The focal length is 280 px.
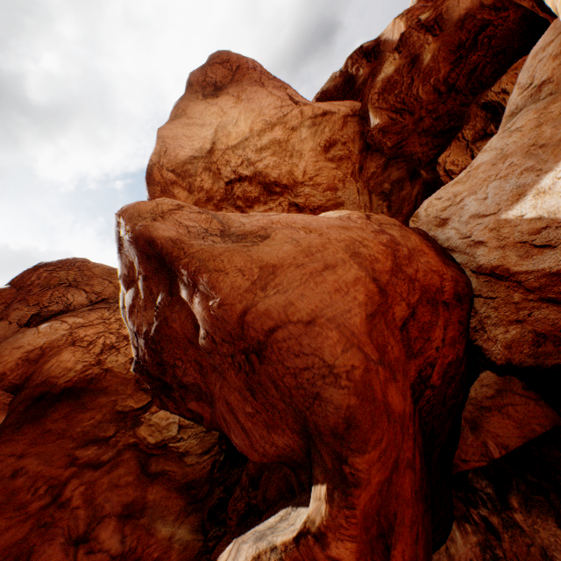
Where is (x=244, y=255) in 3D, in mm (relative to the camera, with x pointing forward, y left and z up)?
(5094, 645, 454)

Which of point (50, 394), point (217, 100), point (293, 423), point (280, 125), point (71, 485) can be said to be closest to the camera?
point (293, 423)

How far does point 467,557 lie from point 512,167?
11455mm

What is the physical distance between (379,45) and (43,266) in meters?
39.4

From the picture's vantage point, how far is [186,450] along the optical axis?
1225cm

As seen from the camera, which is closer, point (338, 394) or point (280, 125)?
point (338, 394)

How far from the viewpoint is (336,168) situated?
60.3 ft

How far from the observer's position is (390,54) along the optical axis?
16578mm

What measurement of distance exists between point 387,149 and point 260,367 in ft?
61.5

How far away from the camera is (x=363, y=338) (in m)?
4.16

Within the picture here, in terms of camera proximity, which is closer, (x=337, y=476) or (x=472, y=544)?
(x=337, y=476)

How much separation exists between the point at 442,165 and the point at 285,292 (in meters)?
15.8

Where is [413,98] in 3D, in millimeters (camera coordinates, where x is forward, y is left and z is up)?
(16359, -7745, 10608)

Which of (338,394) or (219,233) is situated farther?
(219,233)

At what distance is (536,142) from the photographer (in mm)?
7176

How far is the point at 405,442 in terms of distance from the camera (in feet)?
16.5

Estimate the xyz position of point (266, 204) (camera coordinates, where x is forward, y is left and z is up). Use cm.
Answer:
(1919, 93, 519)

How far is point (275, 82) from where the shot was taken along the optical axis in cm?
2270

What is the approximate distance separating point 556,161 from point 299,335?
7.81 metres

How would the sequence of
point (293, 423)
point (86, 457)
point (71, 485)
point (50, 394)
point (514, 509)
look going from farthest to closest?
point (50, 394) > point (86, 457) > point (71, 485) > point (514, 509) > point (293, 423)

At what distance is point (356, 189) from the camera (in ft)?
61.0

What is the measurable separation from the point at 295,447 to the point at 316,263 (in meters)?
3.06

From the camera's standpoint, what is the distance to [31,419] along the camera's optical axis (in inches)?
439
